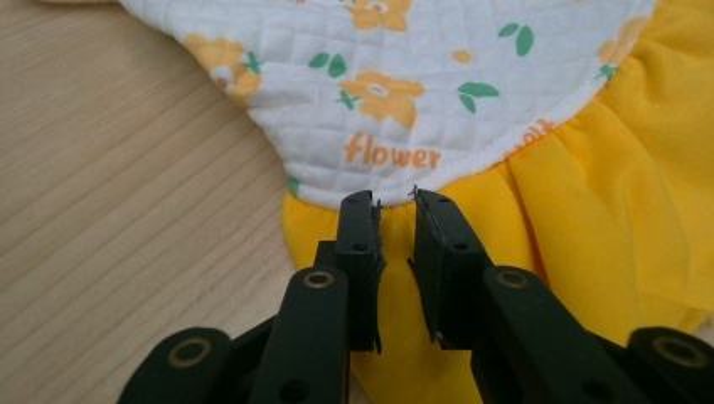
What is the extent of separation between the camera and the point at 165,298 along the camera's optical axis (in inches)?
4.23

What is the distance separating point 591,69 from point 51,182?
0.194 meters

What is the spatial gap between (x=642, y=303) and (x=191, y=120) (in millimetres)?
153

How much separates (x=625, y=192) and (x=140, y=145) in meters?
0.161

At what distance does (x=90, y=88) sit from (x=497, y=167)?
0.151m

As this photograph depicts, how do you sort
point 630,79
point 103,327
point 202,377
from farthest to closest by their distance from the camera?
1. point 630,79
2. point 103,327
3. point 202,377

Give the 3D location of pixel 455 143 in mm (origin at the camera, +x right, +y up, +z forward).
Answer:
(28, 16, 102)

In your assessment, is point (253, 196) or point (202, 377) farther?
point (253, 196)

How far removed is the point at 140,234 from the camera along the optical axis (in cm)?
11.5

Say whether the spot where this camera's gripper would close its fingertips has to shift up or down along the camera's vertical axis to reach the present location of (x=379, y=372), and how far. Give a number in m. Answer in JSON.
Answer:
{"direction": "down", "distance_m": 0.033}

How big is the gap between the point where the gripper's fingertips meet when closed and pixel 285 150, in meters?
0.041

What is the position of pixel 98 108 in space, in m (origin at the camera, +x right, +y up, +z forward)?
(-0.096, 0.035, 0.135)

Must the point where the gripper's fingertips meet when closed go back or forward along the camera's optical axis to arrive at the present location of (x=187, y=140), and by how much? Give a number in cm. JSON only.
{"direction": "forward", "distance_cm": 1.8}

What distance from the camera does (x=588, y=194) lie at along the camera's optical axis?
0.365 ft

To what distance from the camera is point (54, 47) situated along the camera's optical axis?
0.482 feet

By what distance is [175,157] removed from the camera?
0.418 ft

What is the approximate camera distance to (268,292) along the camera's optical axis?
109mm

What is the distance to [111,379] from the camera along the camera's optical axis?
0.322 feet

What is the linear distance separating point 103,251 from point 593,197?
0.500 ft

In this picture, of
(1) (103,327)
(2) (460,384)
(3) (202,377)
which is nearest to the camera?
(3) (202,377)

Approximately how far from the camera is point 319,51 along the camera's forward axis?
12.7 centimetres

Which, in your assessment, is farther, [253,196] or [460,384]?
[253,196]

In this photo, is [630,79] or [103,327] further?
[630,79]

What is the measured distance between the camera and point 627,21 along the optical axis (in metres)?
0.136

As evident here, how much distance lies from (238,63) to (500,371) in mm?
115

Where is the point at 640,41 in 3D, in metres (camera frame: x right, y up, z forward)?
(0.109, 0.061, 0.138)

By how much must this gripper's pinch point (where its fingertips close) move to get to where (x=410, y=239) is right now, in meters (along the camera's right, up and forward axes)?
(0.004, -0.003, -0.016)
